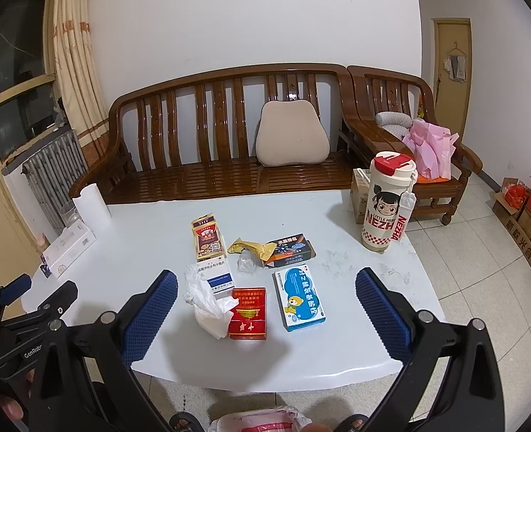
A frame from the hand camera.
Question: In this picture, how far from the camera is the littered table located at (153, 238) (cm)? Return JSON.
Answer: {"answer_cm": 50}

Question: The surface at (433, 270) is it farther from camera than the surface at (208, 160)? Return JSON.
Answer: {"answer": false}

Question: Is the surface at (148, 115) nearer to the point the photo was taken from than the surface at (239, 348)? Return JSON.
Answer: {"answer": false}

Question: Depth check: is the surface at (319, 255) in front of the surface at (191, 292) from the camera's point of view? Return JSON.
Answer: {"answer": false}

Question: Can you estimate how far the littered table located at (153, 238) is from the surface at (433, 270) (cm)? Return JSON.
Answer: {"answer_cm": 126}

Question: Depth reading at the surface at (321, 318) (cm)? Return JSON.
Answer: {"answer_cm": 30}

